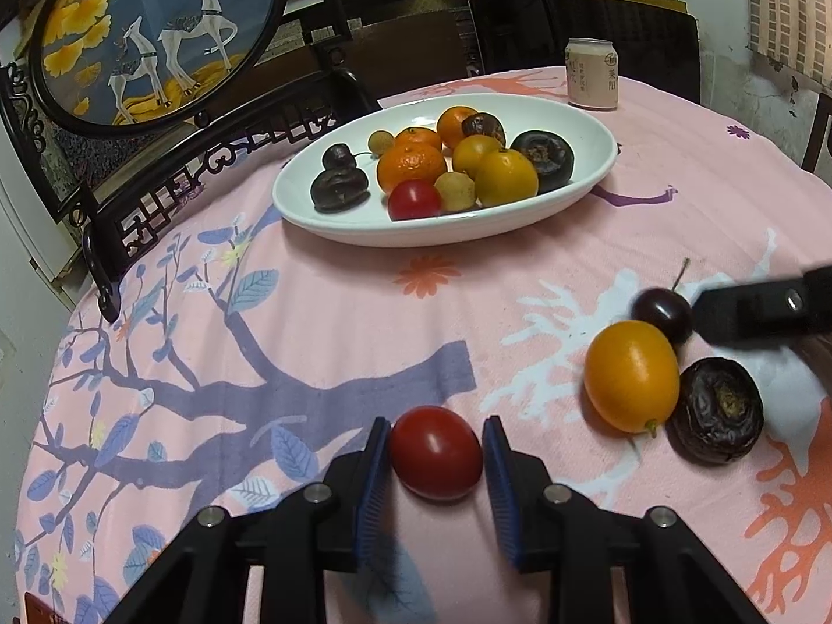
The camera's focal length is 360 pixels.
If you read the image row by row starting at the top edge, which of the dark wrinkled fruit at (714, 424) or the dark cherry at (662, 308) comes up first?
the dark cherry
Counting items across the picture from one side, which side, left or right, should you count from for the dark cherry at (662, 308) to be counted before the small round red tomato at (436, 455)?
right
Ranking the objects by how close they appear to the image's bottom edge, closest first, does the small round red tomato at (436, 455) rank above the dark cherry at (662, 308)?
yes
After a quarter turn to the right, which edge would the dark wrinkled fruit at (714, 424) be closer to, the bottom or top?
bottom
Sweeping your eyes across the image from right to left, which do you reach first, the dark wrinkled fruit at (714, 424) or the small round red tomato at (436, 455)?
the dark wrinkled fruit
Would swinging the camera right bring the dark cherry at (662, 308) closer to the middle of the image?
yes
